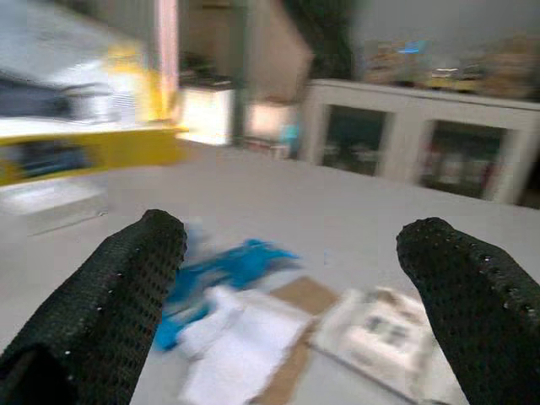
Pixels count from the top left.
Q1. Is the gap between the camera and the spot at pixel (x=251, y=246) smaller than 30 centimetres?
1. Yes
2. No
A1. 2.

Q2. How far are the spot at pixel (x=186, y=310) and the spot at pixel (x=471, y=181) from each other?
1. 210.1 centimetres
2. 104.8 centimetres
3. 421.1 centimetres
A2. 2.

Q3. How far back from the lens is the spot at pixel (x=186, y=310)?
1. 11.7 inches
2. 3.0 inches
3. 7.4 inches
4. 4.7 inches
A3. 1.

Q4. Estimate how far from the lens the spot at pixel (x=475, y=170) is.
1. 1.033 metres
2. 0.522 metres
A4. 1.

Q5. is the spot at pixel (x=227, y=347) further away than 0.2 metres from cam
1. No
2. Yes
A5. 2.

